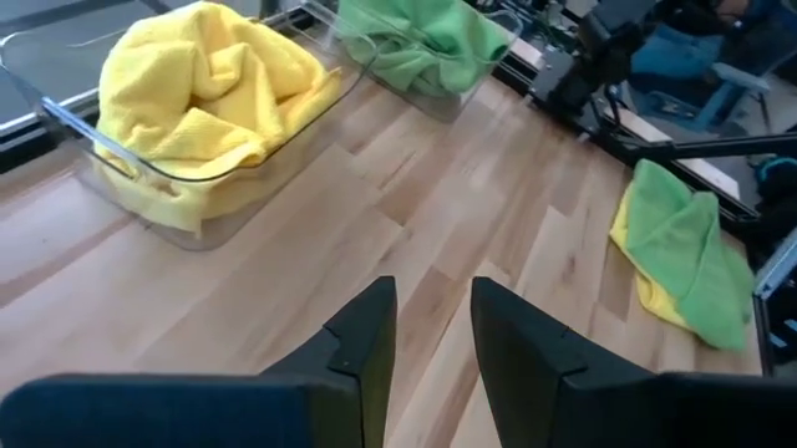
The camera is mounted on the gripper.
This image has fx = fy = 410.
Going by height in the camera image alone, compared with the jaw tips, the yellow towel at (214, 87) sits higher.
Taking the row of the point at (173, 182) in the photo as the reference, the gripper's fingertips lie below it.
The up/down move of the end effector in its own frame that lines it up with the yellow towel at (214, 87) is 5.1 centimetres up.
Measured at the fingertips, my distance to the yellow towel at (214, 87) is 27.1 centimetres.
